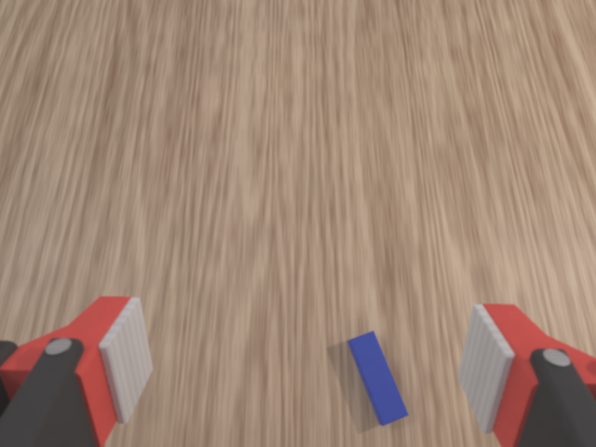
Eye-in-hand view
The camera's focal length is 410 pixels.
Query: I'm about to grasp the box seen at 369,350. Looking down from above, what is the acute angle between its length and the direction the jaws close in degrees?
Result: Approx. 69 degrees
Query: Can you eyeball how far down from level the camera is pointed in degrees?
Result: Approx. 69 degrees
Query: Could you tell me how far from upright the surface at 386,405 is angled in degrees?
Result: Approx. 90 degrees
